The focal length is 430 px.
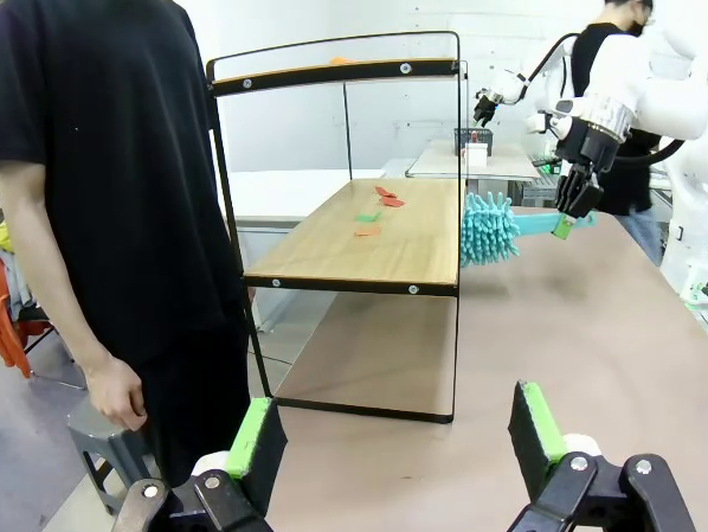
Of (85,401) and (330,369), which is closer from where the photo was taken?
(330,369)

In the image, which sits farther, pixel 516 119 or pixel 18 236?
pixel 516 119

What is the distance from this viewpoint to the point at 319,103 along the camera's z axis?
3043 mm

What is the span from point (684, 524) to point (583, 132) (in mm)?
582

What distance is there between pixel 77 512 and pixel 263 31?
2476 mm

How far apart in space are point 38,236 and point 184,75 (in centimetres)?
33.3

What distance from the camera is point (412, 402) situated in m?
0.446

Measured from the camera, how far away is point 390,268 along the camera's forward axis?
0.383 metres

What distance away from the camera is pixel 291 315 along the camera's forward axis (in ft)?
7.071

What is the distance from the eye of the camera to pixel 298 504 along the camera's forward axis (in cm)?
33.0

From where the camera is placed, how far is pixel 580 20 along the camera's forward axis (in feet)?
8.908

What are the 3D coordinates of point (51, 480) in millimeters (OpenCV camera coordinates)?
(-1217, 828, 1237)

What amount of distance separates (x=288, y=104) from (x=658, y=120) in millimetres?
2350

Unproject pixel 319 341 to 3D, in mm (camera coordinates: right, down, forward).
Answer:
(-48, 102, 569)

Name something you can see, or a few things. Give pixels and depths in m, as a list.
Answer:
- shelf [340, 74]: 0.300 m

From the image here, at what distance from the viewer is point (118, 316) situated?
20.76 inches

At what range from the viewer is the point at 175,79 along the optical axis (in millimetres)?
574

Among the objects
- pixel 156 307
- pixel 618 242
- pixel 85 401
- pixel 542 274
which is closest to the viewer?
pixel 156 307
